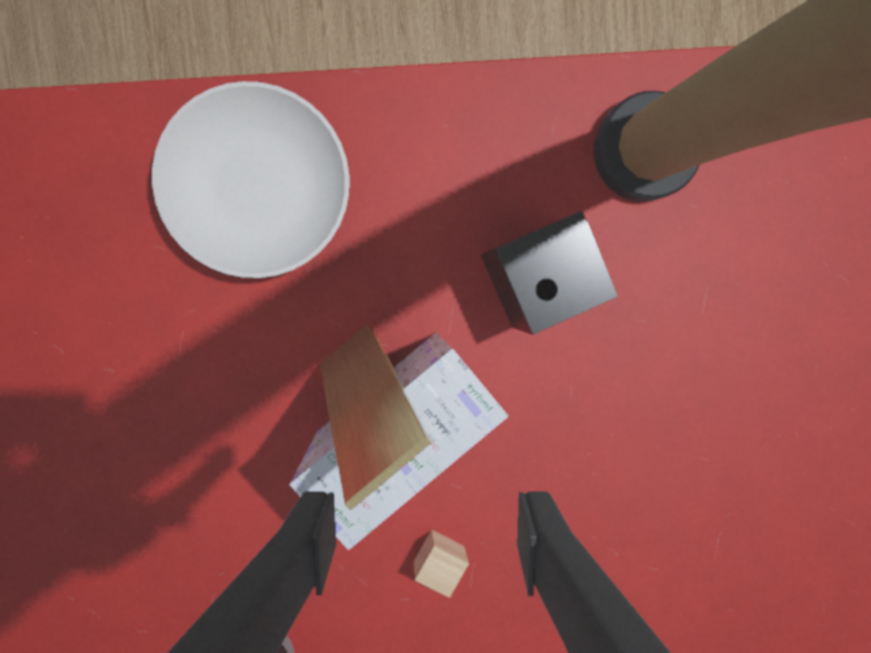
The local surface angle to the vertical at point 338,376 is 16 deg.
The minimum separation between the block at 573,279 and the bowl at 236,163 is 0.117 m.
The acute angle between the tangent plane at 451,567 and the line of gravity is 90 deg.
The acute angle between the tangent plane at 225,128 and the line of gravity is 56 deg.
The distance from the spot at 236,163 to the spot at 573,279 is 0.287 m.
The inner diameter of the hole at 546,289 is 0.017 m.
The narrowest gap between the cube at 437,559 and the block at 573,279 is 0.192 m.
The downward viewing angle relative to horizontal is 84 deg.
